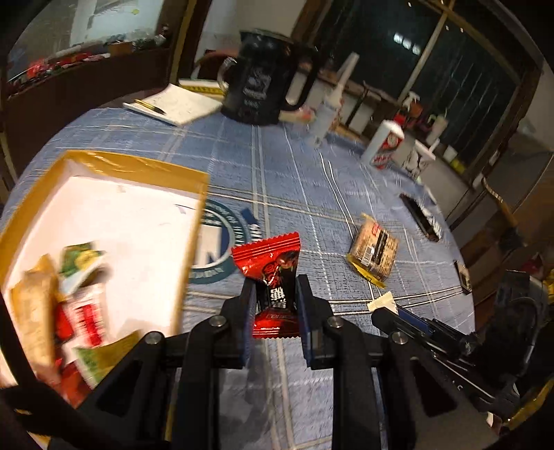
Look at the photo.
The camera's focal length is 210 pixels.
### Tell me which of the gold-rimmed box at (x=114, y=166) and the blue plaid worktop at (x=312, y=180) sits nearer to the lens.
gold-rimmed box

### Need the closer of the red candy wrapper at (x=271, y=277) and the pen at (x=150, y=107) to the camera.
red candy wrapper

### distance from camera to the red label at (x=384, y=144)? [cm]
49

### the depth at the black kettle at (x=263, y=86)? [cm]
40

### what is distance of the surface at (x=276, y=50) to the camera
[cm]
34

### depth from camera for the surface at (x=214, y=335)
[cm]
7

